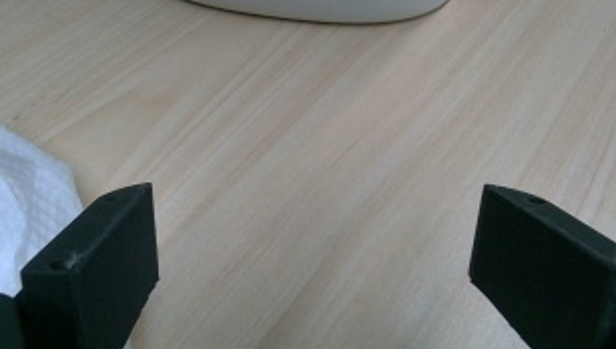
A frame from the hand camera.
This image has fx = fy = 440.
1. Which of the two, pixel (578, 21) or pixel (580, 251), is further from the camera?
pixel (578, 21)
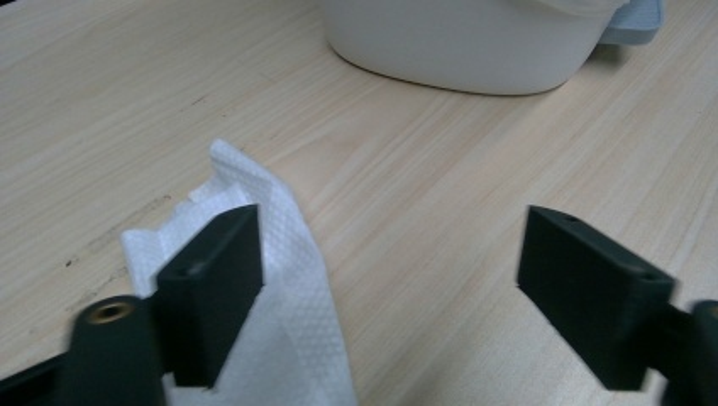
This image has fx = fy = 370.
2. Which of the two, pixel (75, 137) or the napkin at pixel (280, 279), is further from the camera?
pixel (75, 137)
